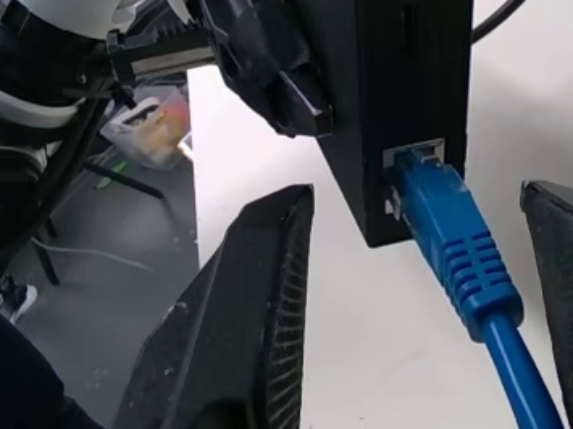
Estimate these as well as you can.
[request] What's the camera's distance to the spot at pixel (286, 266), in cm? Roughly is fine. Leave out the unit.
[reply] 7
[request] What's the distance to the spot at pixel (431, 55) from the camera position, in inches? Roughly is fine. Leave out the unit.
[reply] 4
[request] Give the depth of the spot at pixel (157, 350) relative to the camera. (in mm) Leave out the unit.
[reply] 66
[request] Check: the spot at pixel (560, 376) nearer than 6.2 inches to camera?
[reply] yes
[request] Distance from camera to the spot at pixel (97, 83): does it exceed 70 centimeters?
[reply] no
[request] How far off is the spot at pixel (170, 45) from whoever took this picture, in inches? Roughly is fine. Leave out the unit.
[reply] 7
